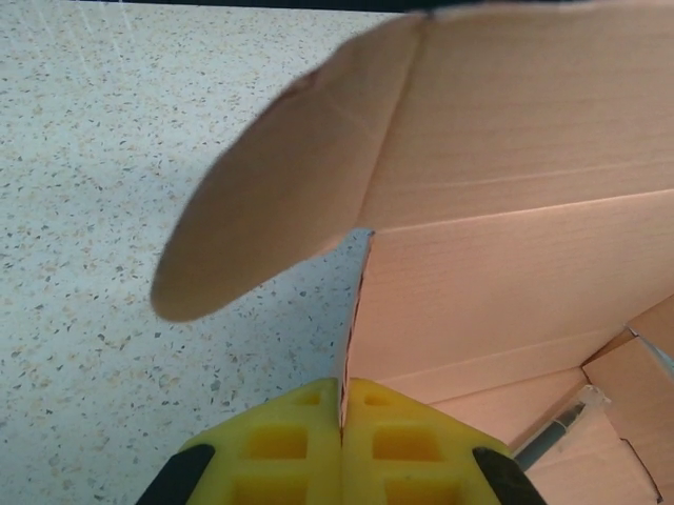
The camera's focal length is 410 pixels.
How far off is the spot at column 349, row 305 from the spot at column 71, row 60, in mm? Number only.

285

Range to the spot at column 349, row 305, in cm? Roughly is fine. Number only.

22

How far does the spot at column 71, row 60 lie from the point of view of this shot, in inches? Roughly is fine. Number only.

12

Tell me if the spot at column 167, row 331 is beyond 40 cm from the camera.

no

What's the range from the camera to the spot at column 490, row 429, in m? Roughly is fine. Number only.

0.19

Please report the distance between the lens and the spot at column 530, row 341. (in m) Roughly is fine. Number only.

0.16

